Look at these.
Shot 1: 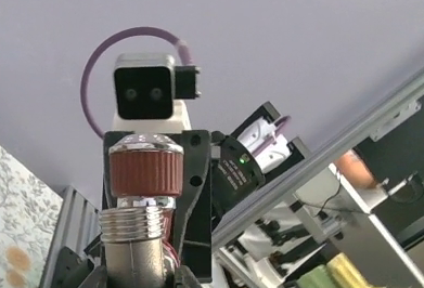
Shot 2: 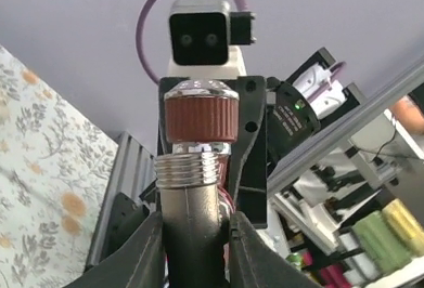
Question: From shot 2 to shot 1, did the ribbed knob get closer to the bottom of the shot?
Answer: Yes.

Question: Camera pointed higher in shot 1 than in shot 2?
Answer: Yes.

